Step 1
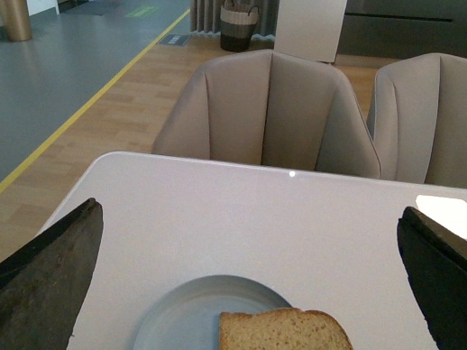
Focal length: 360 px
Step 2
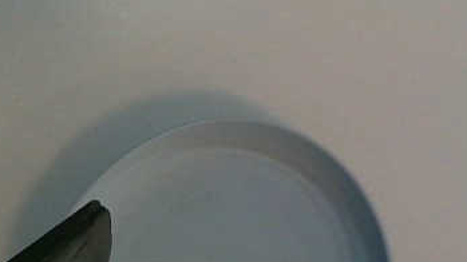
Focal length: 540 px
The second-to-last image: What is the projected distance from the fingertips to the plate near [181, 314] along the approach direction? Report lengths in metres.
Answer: about 0.196 meters
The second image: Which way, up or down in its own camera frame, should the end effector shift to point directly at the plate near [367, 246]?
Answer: down
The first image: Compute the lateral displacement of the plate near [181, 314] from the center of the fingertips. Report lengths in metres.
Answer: 0.051 meters left
